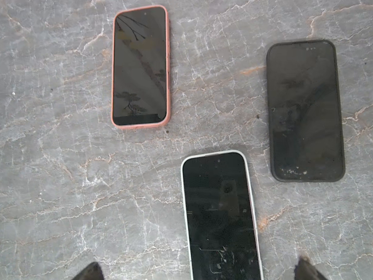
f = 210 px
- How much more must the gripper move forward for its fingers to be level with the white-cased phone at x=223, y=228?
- About 10 centimetres.
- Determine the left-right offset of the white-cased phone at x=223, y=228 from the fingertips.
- 3 centimetres right.
